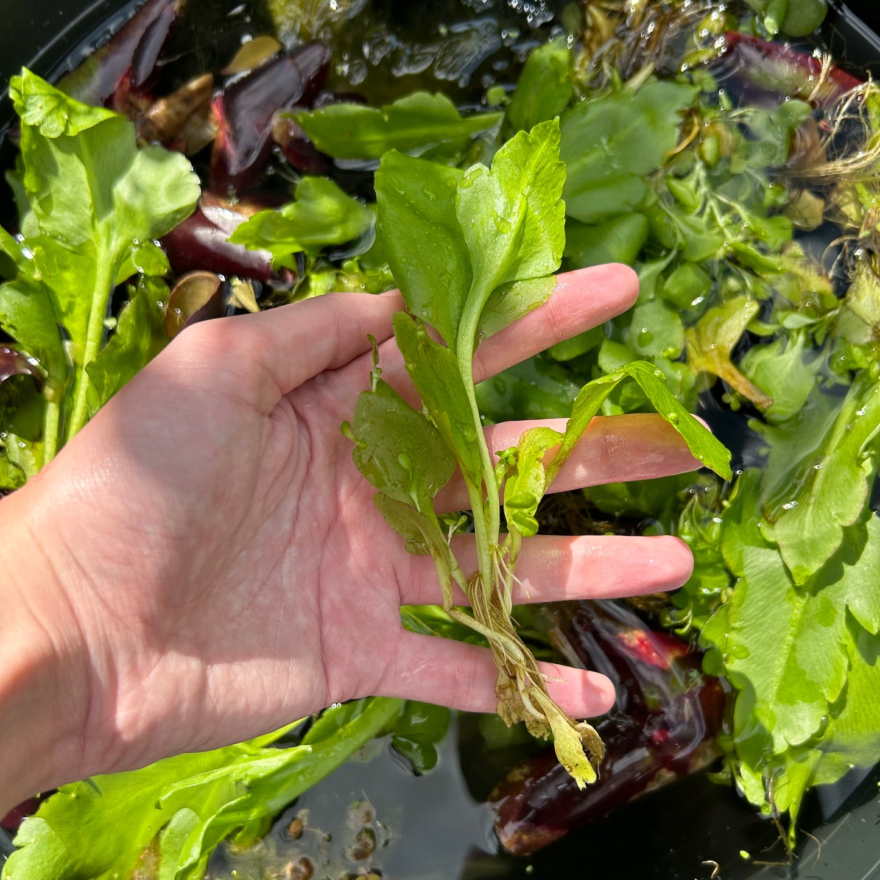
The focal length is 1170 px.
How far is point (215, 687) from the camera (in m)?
0.299
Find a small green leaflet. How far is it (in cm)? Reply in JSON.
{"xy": [393, 126], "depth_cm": 34.7}
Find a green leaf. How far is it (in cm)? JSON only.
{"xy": [87, 215], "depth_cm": 34.4}
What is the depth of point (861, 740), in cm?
34.9
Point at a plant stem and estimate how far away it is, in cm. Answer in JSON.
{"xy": [490, 484], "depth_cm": 29.9}
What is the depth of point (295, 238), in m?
0.348
